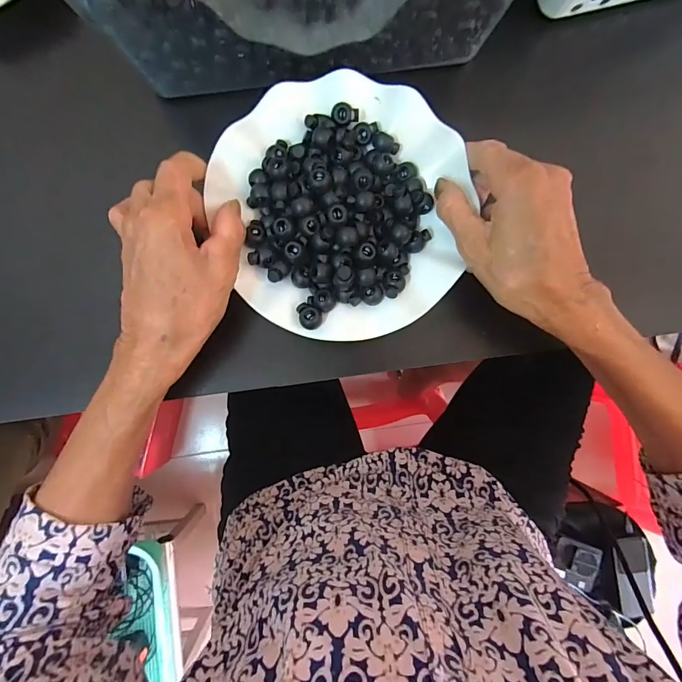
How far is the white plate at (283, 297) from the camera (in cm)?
27.5
